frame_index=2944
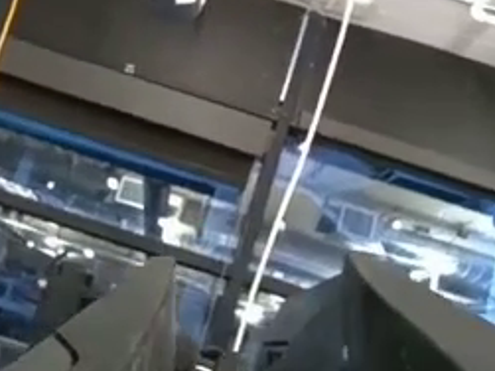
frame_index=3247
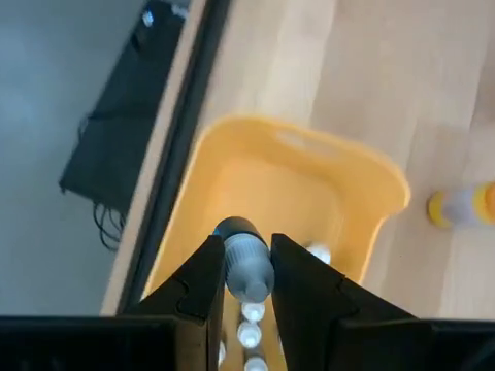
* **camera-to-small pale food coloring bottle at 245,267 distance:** 0.1 m.
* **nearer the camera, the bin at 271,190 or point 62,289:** The bin at 271,190.
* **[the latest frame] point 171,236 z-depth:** 0.2 m.
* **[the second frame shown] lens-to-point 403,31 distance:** 0.3 m.
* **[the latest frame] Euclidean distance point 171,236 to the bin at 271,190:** 0.1 m.
